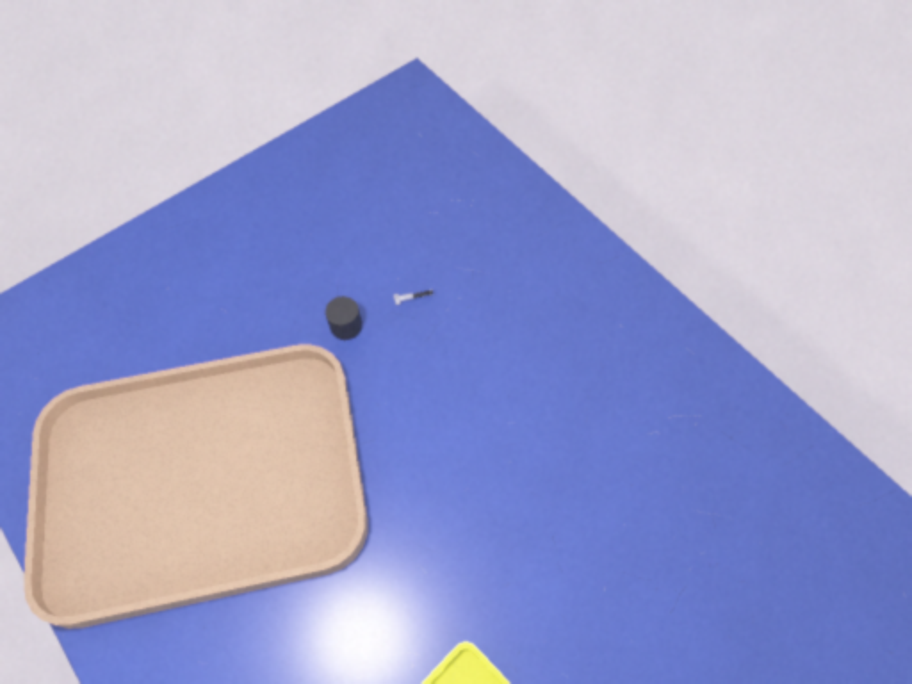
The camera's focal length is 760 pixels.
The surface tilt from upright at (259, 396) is 90 degrees.
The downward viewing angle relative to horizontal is 62 degrees.
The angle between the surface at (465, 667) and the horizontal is 1 degree.
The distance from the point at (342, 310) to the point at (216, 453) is 165mm.
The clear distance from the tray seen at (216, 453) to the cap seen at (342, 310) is 21mm.
